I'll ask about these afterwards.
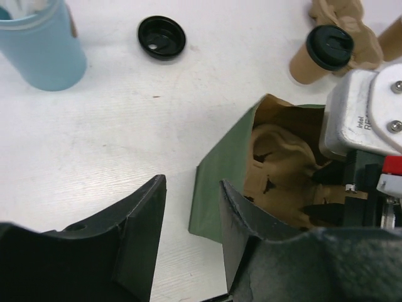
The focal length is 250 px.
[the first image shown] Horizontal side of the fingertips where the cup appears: right
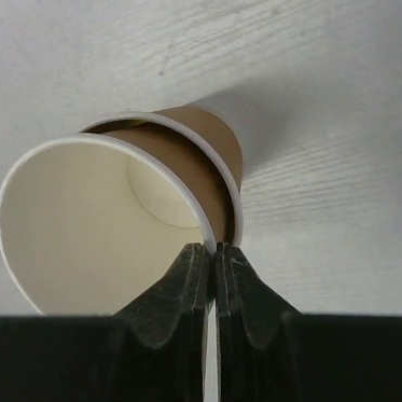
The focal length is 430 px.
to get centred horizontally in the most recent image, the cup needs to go right.
